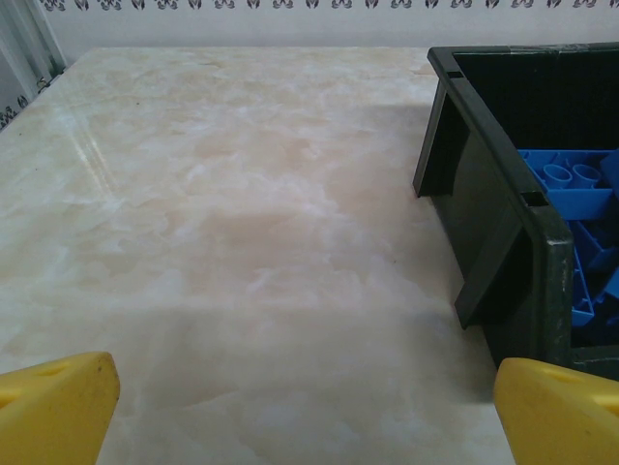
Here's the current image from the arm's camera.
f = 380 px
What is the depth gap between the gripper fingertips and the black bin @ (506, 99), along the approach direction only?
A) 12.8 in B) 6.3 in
B

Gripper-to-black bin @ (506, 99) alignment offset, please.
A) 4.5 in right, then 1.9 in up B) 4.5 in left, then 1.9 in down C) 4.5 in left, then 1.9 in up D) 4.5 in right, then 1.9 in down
A

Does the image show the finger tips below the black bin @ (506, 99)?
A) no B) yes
B

